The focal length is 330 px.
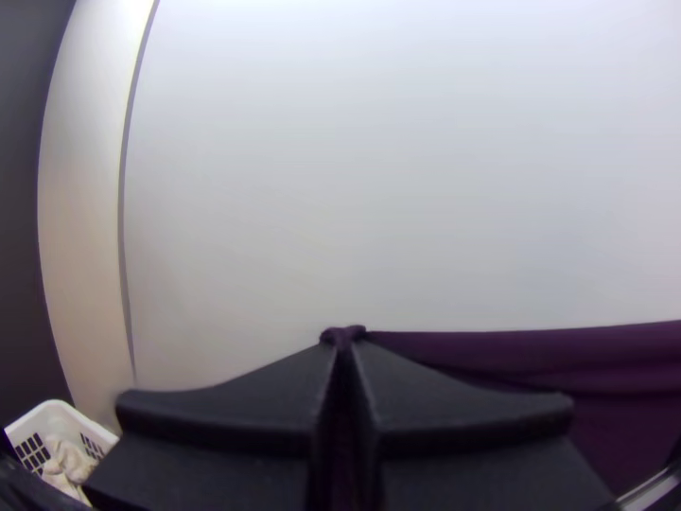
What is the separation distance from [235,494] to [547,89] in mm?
524

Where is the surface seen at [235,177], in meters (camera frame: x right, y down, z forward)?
(-0.164, -0.123, 0.486)

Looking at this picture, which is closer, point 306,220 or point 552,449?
point 552,449

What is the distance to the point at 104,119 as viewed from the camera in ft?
1.768

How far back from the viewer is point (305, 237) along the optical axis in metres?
0.473

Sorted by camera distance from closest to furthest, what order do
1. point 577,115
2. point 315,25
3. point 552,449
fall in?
point 552,449, point 577,115, point 315,25

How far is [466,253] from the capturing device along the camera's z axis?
418 millimetres

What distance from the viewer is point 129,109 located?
525 millimetres

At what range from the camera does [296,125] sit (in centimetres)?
45.3

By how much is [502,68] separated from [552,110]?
93 millimetres

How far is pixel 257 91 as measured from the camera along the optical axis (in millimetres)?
458

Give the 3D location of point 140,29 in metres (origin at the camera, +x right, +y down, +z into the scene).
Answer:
(-0.444, -0.504, 0.491)

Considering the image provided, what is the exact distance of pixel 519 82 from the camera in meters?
0.365

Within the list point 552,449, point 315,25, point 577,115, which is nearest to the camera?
point 552,449

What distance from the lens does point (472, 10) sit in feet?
1.180

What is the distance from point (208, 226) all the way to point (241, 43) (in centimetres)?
32.2

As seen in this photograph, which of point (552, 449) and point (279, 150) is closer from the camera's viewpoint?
point (552, 449)

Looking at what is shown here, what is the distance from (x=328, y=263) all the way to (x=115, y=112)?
0.567 m

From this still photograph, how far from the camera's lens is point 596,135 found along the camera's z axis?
343 mm

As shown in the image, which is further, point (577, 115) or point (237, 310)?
point (237, 310)

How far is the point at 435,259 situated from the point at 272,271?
0.242 m

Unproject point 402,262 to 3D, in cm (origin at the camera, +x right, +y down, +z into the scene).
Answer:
(8.5, 1.0, 44.4)

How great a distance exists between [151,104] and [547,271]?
0.737m
